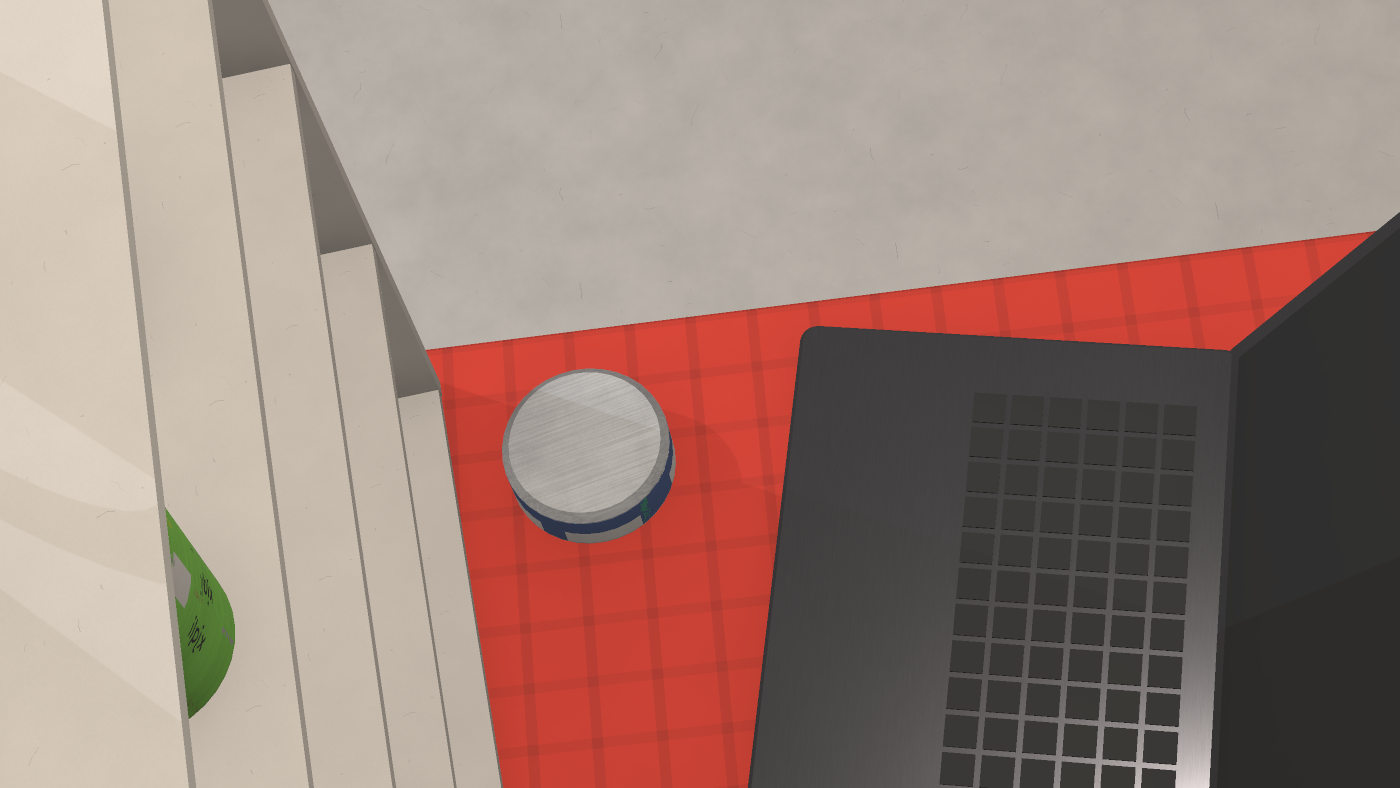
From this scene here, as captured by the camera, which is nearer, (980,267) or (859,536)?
(859,536)

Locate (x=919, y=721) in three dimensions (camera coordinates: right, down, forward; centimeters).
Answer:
(10.6, 15.8, 144.3)

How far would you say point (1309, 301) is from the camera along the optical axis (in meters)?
1.429

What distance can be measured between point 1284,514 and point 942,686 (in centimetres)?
18.4

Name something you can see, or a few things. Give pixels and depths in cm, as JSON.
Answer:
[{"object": "laptop", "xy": [1094, 557], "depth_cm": 146.7}]

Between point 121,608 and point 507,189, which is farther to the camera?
point 507,189

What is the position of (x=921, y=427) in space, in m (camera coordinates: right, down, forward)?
(0.112, 0.017, 1.508)

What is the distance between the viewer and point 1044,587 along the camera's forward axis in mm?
1463

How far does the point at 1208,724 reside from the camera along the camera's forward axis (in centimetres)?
142.6

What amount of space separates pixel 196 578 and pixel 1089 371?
68.8cm

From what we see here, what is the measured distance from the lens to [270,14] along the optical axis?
4.021 feet

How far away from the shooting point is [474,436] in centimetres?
154.7

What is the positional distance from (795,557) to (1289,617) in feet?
0.825

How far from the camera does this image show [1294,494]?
4.579 ft

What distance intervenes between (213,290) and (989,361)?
0.584m

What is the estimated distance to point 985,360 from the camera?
1.519m

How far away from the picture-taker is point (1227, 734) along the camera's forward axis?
4.613 ft

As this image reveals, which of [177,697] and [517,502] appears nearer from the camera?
[177,697]
